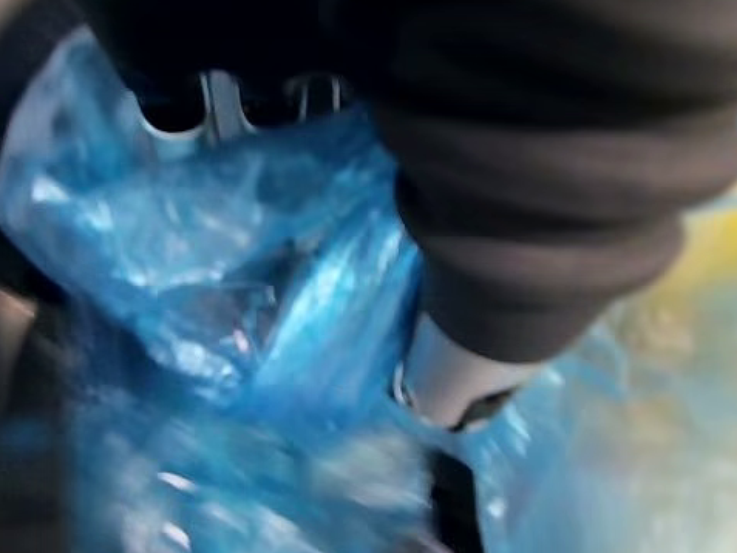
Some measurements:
farther one between the point at <172, 130> and the point at <11, 345>: The point at <11, 345>
the point at <485, 196> distance from viewpoint: 53 millimetres
the point at <45, 441> camera distance: 157 millimetres
distance from camera to the point at <523, 254>: 56 millimetres
